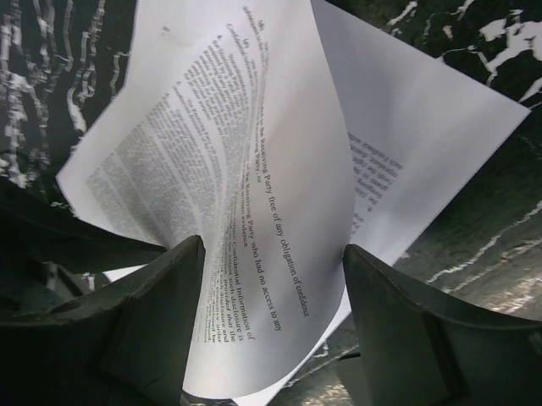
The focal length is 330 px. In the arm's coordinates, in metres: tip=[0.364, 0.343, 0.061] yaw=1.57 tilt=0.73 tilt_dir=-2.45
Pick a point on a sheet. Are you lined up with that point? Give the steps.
Sheet: pixel (279, 169)
Spot straight below the gripper: (282, 240)
Offset right in the image ≈ -0.008 m
Offset up in the image ≈ 0.031 m
Image right, in the arm's axes = (cos(yaw), sin(yaw)) = (cos(1.57), sin(1.57)) = (0.001, 1.000)
Image up, in the arm's axes = (-sin(yaw), cos(yaw)) = (-1.000, 0.001)
Move = offset right × image right + offset up × image up = -0.008 × (0.001, 1.000) + 0.031 × (-1.000, 0.001) = (-0.031, -0.008) m
New position = tip + move = (0.364, 0.343) + (-0.031, -0.008) = (0.333, 0.335) m
Distance to move = √((-0.031)² + (-0.008)²) = 0.032 m
Lined up (within 0.02 m)? 0.032 ≥ 0.02, so no
